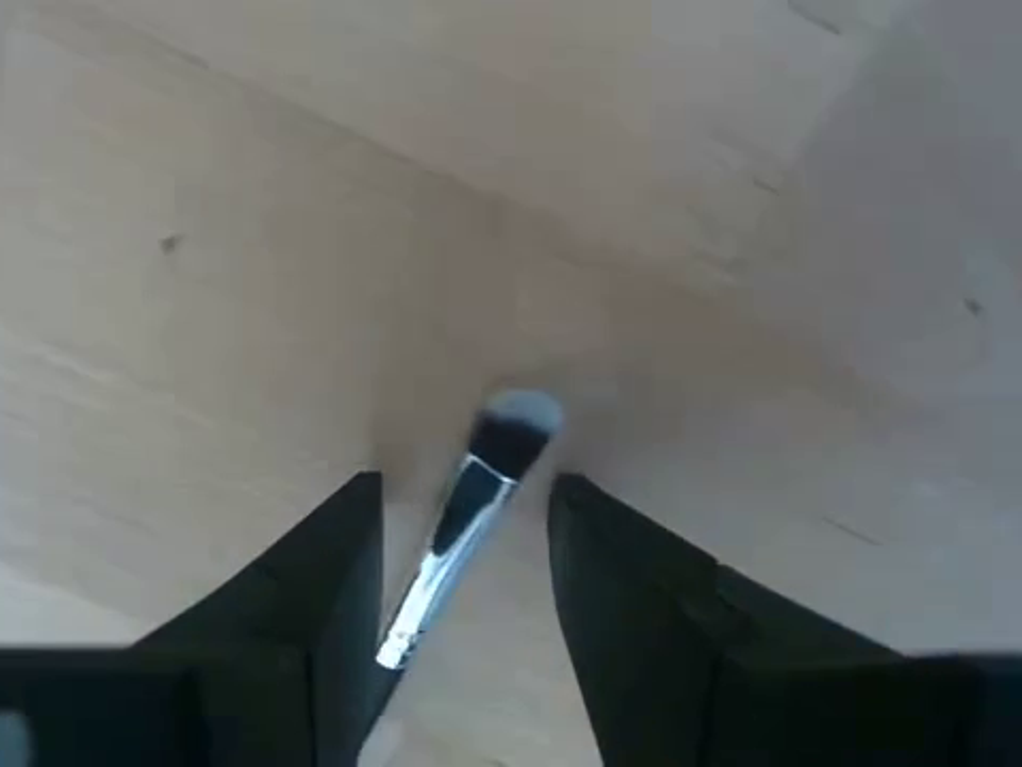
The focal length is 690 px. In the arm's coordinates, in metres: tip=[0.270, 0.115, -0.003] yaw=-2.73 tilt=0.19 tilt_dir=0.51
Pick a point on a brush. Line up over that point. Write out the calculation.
Brush: at (482, 478)
Where the gripper would land: (480, 505)
Error right in the image ≈ 0.001 m
Error up in the image ≈ 0.006 m
Image right, in the arm's axes = (cos(yaw), sin(yaw)) = (cos(-2.73), sin(-2.73)) = (-0.916, -0.400)
Image up, in the arm's axes = (-sin(yaw), cos(yaw)) = (0.400, -0.916)
Move = error right * image right + error up * image up = 0.001 * (-0.916, -0.400) + 0.006 * (0.400, -0.916) = (0.001, -0.006) m
Target = tip + move = (0.270, 0.115) + (0.001, -0.006) = (0.271, 0.109) m
Distance to move = sqrt(0.001^2 + (-0.006)^2) = 0.006 m
Lined up to begin with (within 0.02 m)? 0.006 < 0.02, so yes
